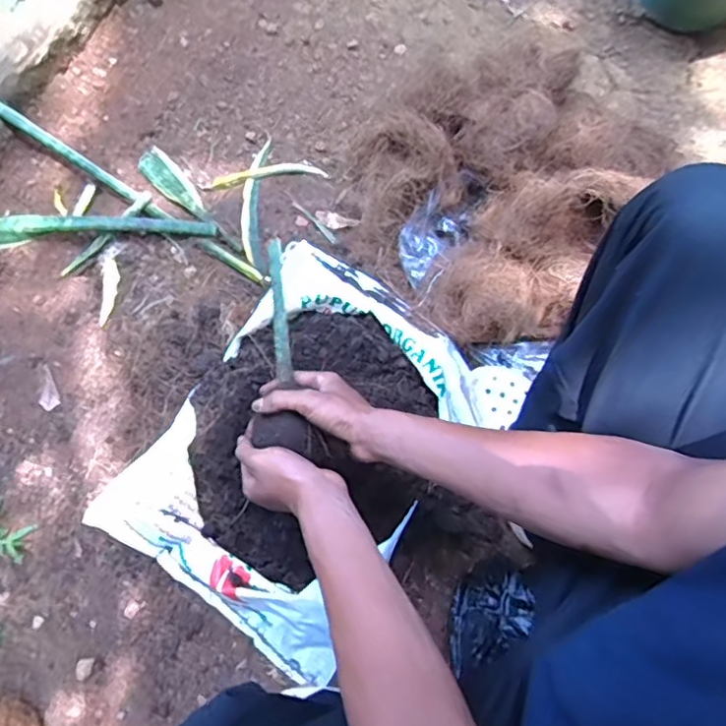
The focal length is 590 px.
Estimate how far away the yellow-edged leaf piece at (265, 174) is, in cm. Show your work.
Edge pixels: (204, 188), (328, 174)
Real size ~ 18.3 cm
Size in the image = sqrt((328 - 204)**2 + (188 - 174)**2) = 125 px
Depth = focal length * real size / size in the image = 590 * 18.3 / 125 = 86.4 cm
